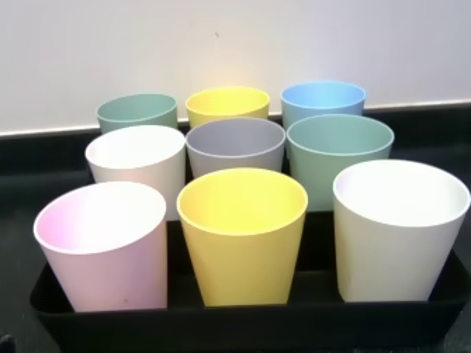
grip width for the pink cup located at <99, 228> (centimeters):
7
the yellow cup located at <242, 204> est. width (centimeters):
6
depth order the green cup located at <336, 141> vs the pink cup located at <99, 228> - farther:
green cup
spatial distance the pink cup located at <99, 228> to the black tray located at <321, 322> (centimeters):
15
